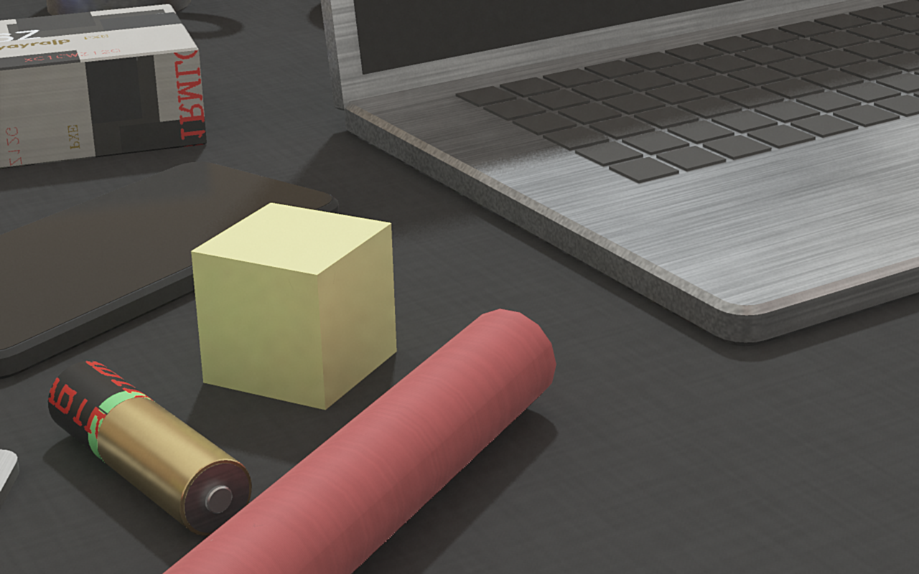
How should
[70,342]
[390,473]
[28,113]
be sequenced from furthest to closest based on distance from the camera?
[28,113], [70,342], [390,473]

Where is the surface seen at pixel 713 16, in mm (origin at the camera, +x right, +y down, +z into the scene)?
(103, -110, 717)

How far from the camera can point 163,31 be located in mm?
642

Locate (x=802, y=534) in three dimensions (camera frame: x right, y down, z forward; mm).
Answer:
(75, 54, 387)

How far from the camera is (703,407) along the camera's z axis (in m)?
0.44

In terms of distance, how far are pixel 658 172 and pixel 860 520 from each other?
0.632 ft

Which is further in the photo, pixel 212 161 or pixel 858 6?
pixel 858 6

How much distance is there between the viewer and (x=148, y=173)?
0.61 meters

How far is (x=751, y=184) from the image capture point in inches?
21.73

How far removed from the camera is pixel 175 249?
525 mm

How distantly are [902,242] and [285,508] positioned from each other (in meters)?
0.23

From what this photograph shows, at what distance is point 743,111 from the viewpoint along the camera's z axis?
615 millimetres

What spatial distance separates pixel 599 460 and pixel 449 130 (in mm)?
214

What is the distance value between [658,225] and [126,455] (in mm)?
189

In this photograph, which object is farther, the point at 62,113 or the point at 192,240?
the point at 62,113

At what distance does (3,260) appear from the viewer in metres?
0.52

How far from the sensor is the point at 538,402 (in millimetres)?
447
